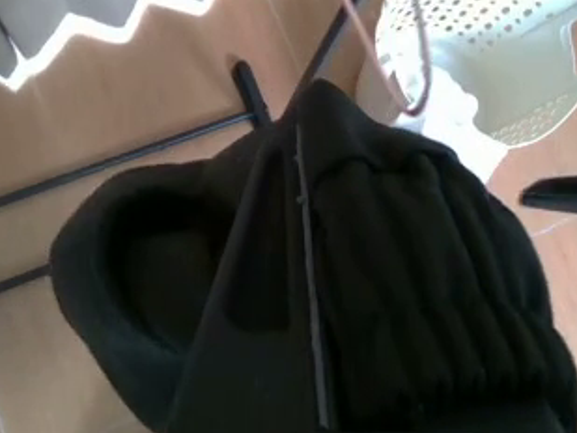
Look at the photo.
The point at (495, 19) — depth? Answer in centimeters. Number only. 130.8
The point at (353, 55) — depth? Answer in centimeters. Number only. 143.2
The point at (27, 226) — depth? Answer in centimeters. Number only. 124.6
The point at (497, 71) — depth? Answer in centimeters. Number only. 136.3
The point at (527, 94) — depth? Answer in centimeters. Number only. 128.4
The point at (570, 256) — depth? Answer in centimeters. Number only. 144.3
